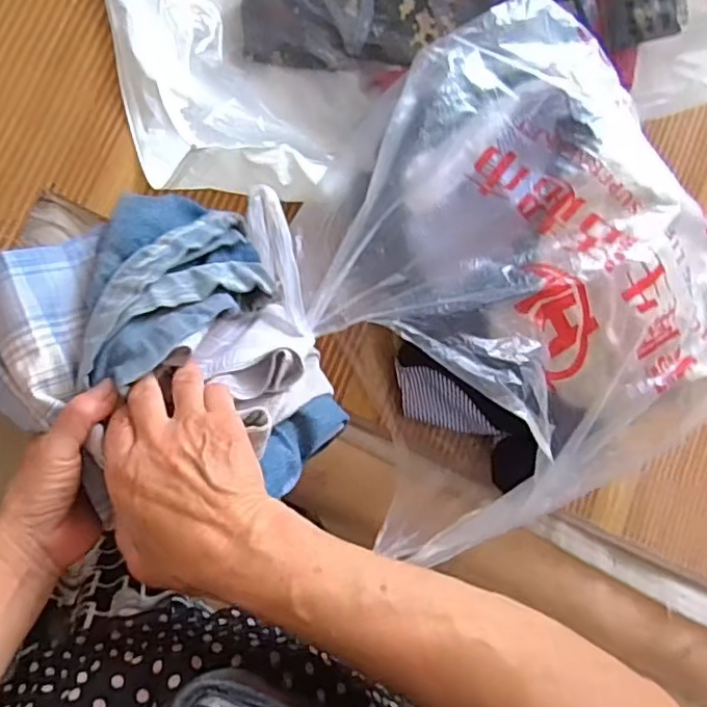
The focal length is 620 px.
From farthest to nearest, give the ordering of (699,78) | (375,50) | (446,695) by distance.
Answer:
(699,78)
(375,50)
(446,695)

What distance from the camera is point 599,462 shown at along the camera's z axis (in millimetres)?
550

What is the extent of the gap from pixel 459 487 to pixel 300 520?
1.230ft

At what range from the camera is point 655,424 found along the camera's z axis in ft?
1.928

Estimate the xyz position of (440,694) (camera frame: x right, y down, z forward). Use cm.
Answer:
(3.5, 14.5, 29.3)

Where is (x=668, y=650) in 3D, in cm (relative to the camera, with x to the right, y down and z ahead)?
(34.1, 32.1, 77.0)

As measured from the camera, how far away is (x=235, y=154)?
19.87 inches

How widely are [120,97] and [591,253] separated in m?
0.437

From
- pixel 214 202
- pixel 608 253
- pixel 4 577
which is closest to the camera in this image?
pixel 4 577

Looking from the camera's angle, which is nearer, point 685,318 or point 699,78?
point 685,318

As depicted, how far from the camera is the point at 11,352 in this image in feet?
1.177

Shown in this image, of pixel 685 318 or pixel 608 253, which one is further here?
pixel 685 318

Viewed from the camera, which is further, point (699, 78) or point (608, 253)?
point (699, 78)

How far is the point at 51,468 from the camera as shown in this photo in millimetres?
345

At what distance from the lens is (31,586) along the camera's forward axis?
1.117 ft

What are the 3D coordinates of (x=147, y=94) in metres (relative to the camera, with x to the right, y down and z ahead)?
(-0.196, -0.247, 0.550)

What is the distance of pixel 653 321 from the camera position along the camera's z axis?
1.655 feet

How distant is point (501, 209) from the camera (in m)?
0.504

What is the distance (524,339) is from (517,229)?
0.302ft

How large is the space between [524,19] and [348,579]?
1.480 feet

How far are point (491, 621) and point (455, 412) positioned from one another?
34.5 centimetres

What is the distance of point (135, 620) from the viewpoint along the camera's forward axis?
0.358 metres

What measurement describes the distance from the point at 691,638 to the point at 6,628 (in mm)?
733
